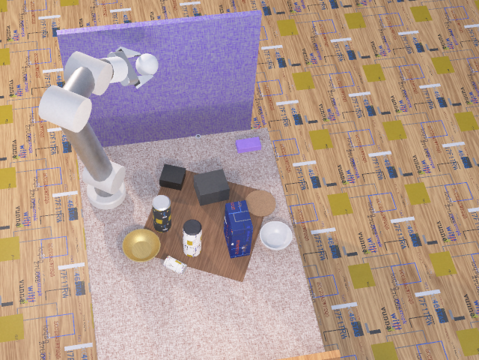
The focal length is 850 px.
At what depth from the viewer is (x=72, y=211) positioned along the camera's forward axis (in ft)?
11.748

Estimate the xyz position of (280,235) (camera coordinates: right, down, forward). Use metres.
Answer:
(0.123, 0.166, 2.543)

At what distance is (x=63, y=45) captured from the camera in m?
2.627

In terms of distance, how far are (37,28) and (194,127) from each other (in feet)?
4.748

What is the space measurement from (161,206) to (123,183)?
0.218 meters

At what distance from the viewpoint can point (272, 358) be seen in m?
2.327

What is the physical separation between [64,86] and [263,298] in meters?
0.826

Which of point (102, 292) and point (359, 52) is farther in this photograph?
point (359, 52)

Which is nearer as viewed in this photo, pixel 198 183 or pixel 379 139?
pixel 198 183

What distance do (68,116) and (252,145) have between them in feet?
2.642

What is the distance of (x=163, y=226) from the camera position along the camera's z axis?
2495 millimetres

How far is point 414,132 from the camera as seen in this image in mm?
3910

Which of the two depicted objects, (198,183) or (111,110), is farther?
(111,110)

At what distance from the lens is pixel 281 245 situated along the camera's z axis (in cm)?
252.3

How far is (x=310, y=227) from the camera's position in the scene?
141.51 inches

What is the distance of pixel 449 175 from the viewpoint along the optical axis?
148.90 inches

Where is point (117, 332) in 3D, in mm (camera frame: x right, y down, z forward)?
(-340, 423, 2346)
